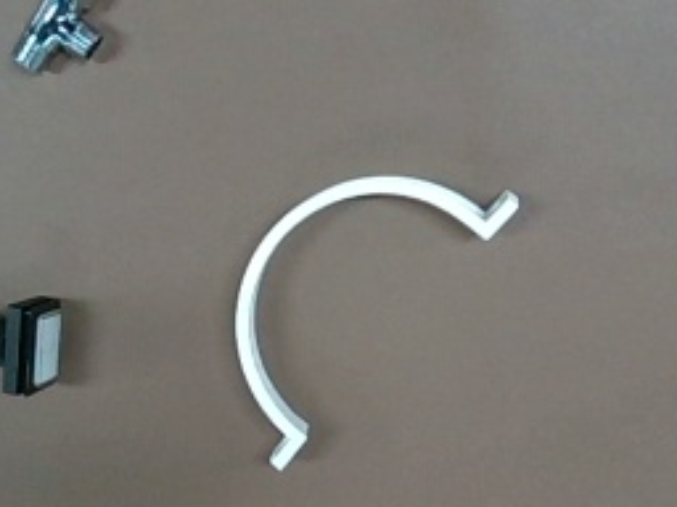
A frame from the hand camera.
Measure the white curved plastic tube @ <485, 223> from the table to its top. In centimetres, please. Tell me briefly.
The white curved plastic tube @ <485, 223> rises 2.0 centimetres from the table.

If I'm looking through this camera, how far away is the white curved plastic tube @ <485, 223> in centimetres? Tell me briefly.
In this image, the depth of the white curved plastic tube @ <485, 223> is roughly 54.5 centimetres.

